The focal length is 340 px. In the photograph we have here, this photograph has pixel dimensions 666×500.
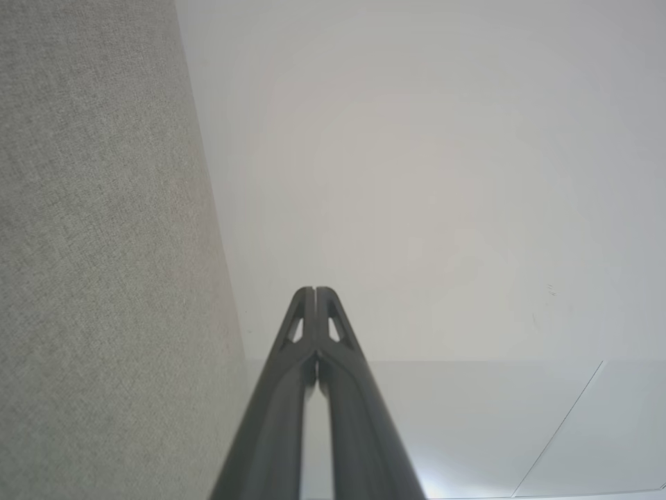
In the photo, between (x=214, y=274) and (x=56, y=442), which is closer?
(x=56, y=442)

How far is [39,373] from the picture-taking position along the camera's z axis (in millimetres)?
147

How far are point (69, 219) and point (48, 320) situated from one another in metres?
0.05

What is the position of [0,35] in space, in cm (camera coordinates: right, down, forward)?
(-14.0, -9.0, 12.8)

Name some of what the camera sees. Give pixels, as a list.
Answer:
- pale wall [466,173]

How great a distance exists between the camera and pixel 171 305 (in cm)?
27.1

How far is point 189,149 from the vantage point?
318mm

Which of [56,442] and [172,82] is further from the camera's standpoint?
[172,82]

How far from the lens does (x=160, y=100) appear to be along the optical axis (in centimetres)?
26.0

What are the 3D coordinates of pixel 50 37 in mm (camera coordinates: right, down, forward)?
(-139, -105, 154)

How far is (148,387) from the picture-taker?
0.23 m

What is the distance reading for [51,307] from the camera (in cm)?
15.3

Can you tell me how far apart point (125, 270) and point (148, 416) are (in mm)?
105

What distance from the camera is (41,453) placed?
148 mm

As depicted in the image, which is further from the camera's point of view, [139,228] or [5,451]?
[139,228]

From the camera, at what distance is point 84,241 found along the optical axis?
174mm

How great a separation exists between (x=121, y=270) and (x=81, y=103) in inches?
3.81

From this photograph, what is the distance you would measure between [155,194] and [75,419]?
0.15 meters
